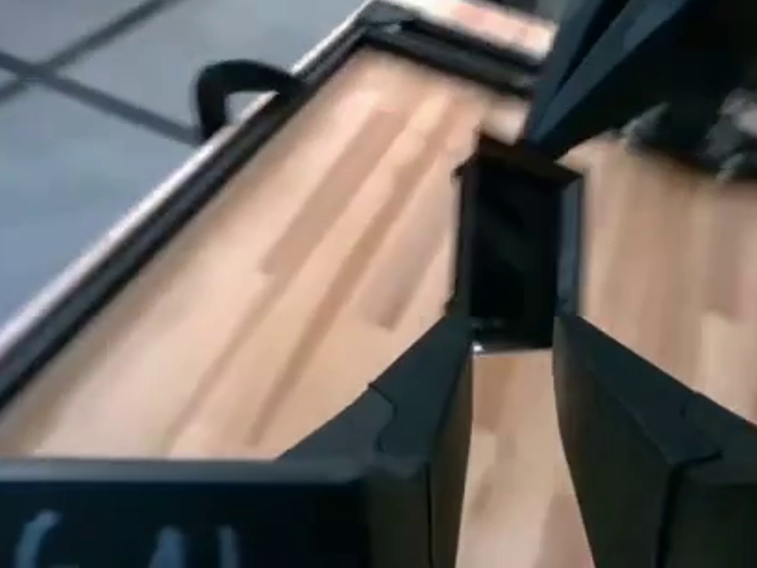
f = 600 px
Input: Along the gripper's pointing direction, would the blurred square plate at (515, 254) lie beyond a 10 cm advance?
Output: no
